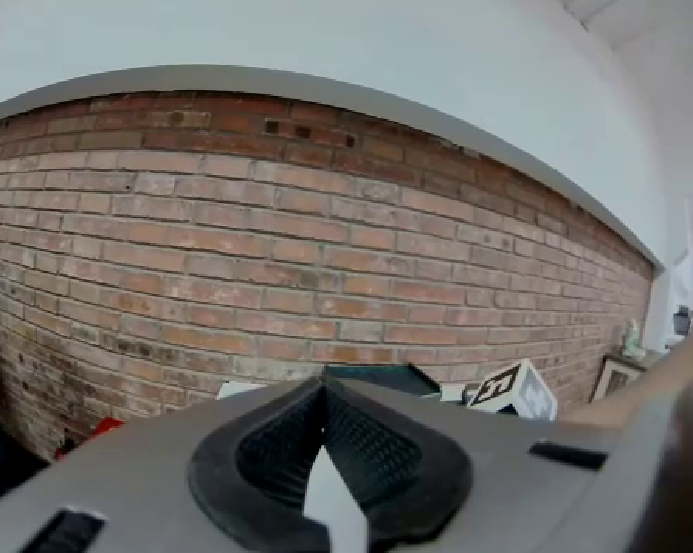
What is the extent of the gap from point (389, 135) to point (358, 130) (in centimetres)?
8.5

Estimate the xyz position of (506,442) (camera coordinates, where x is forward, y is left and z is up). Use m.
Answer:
(0.054, -0.047, -0.048)

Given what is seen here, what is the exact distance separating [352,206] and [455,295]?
0.379 m

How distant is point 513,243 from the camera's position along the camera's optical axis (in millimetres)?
686

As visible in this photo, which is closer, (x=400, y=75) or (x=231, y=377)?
(x=400, y=75)

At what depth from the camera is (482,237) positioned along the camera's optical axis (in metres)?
0.650

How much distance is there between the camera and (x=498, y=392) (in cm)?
19.8

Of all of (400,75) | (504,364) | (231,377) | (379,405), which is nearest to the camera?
(379,405)

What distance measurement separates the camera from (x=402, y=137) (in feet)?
1.833

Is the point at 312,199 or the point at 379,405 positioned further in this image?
the point at 312,199

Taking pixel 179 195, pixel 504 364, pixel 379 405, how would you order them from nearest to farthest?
1. pixel 379 405
2. pixel 179 195
3. pixel 504 364

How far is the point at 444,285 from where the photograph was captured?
2.067 ft

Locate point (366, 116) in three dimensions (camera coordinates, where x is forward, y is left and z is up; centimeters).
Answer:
(53.0, -6.0, 41.2)

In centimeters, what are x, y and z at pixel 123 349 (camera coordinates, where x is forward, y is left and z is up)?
(44.0, 57.0, -20.1)

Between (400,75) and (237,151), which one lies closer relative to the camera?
(400,75)

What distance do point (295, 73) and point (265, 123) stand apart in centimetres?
15.8

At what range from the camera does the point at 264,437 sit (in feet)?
0.219

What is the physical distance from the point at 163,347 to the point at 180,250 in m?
0.251

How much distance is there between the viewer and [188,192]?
1.478 feet

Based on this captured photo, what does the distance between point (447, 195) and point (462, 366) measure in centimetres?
51.1

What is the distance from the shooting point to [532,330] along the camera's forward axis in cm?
75.2

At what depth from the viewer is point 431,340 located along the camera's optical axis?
638 millimetres

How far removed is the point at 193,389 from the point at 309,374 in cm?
30.6
